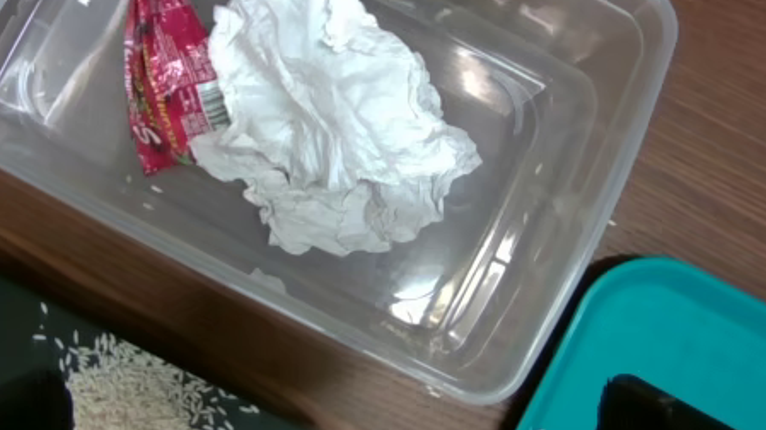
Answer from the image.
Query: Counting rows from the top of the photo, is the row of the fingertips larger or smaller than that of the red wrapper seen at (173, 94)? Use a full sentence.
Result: The row number is larger for the fingertips.
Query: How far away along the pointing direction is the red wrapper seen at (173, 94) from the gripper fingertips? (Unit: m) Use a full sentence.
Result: The forward distance from the fingertips along the approach axis to the red wrapper is 0.224 meters.
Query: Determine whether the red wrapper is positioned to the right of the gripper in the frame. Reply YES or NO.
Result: NO
